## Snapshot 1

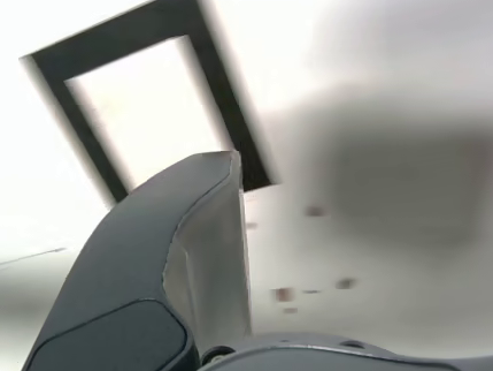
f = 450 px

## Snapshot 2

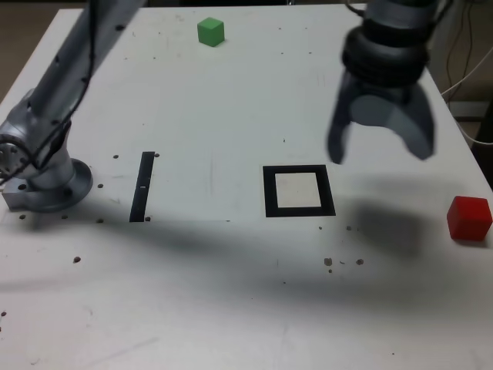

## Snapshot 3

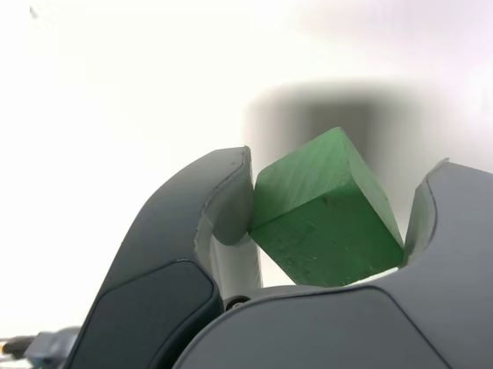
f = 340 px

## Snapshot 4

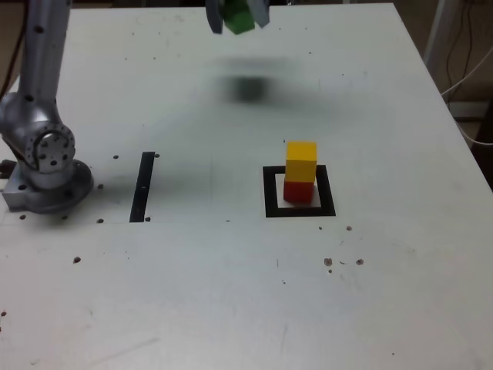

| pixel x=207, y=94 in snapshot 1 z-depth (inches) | 9 |
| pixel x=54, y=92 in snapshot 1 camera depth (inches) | 9 |
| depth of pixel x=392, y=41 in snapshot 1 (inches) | 8 |
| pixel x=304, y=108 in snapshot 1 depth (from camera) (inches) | 9 |
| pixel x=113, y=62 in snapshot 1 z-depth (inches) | 9 |
